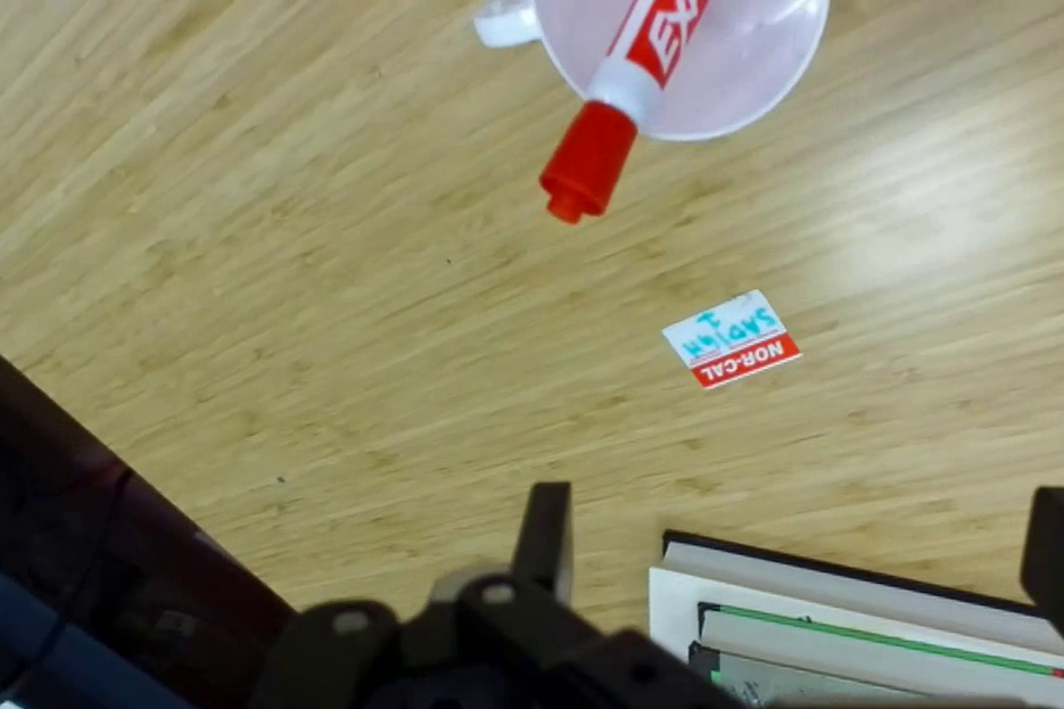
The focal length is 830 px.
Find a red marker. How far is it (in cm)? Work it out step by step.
Pixel: (634, 72)
Opposite edges: (588, 87), (647, 116)
Apparent size = sqrt((647 - 588)**2 + (116 - 87)**2) = 66 px
Actual size ~ 1.6 cm
Depth = focal length * actual size / apparent size = 830 * 1.6 / 66 = 20.1 cm
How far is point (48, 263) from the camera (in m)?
0.454
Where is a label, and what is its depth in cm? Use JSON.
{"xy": [731, 343], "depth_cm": 37.0}
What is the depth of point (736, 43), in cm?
19.6
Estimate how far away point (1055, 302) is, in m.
0.316
